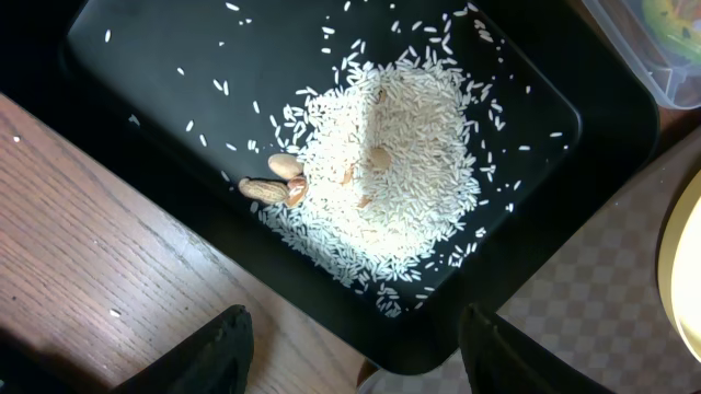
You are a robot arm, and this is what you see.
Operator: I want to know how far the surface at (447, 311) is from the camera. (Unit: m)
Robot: 0.211 meters.
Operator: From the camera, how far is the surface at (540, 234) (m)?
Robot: 0.193 meters.
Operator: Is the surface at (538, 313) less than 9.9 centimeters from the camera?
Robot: Nope.
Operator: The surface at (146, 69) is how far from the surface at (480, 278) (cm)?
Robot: 21.8 centimeters.
